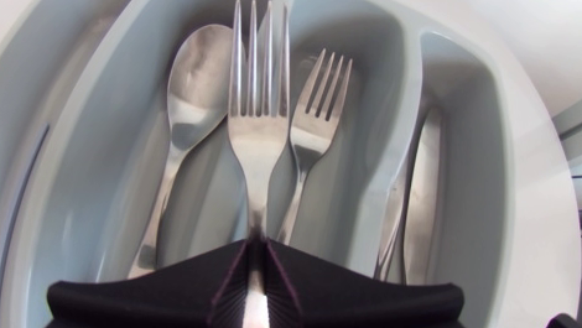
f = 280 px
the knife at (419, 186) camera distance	154 mm.
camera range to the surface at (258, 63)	111 mm.
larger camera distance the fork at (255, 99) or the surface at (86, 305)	The fork at (255, 99).
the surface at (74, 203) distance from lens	90 mm.
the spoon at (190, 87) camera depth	132 mm.
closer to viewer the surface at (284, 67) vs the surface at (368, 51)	The surface at (284, 67).
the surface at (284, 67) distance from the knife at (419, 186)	103 mm.
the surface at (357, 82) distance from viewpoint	151 mm.
